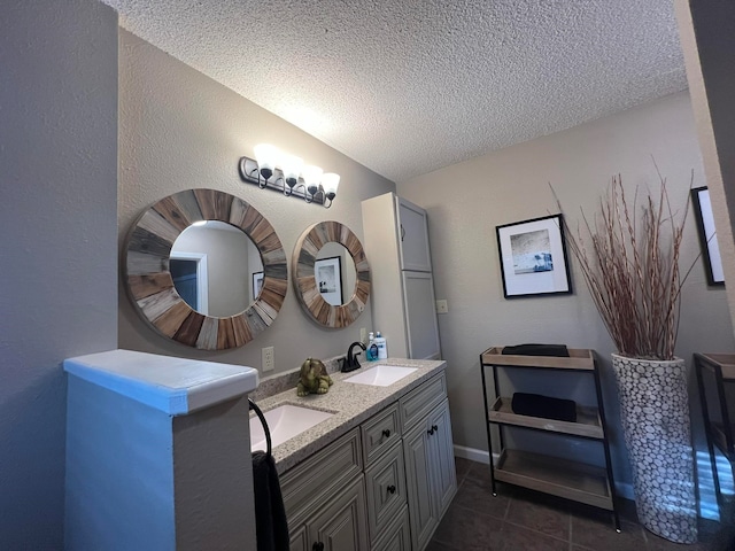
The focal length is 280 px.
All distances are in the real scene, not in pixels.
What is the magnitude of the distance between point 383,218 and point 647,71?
5.32 feet

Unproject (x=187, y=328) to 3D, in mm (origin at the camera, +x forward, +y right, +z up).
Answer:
(1110, -702, -209)

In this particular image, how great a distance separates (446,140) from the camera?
2025mm

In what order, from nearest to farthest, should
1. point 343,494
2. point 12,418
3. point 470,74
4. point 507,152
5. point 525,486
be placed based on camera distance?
point 12,418 < point 343,494 < point 470,74 < point 525,486 < point 507,152

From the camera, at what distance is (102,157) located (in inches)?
34.9

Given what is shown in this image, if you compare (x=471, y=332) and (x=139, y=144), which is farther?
(x=471, y=332)

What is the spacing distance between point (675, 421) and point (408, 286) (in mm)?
1531

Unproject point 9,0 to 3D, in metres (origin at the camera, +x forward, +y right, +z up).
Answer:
(0.75, -0.94, 0.72)

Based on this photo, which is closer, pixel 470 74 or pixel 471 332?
pixel 470 74

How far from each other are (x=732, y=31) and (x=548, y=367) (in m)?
1.58

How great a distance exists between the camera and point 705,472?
5.03 ft

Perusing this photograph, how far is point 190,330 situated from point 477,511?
187 cm

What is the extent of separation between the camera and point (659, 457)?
1.40 meters

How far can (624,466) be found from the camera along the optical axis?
174 cm

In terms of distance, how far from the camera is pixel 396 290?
81.0 inches

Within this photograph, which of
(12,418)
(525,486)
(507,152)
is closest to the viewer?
(12,418)

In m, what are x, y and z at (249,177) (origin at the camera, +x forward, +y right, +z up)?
(1.45, -0.60, 0.50)

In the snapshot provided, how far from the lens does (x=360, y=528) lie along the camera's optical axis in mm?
1021

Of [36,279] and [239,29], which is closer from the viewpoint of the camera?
[36,279]

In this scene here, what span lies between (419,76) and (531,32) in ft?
1.59

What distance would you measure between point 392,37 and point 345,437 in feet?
5.28

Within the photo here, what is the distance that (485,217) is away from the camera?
2.24 metres

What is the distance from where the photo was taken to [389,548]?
45.3 inches
